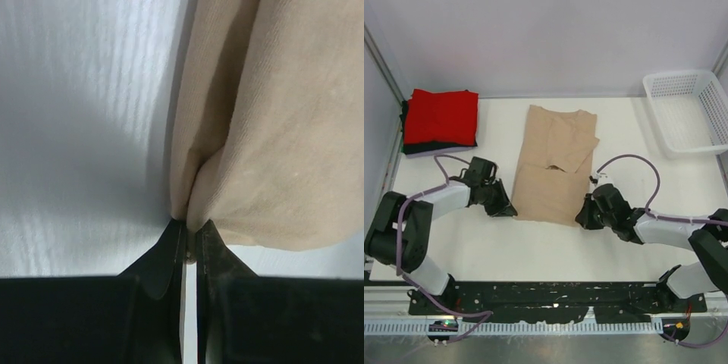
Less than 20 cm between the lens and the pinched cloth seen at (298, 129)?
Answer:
yes
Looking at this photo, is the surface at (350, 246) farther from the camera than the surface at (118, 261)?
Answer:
yes
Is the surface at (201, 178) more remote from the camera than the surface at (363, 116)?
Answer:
no
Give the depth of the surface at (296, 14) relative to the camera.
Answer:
about 10.3 cm
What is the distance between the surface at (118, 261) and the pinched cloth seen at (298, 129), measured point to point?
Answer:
about 9.5 cm
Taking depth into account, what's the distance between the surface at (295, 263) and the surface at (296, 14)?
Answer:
about 20.2 cm
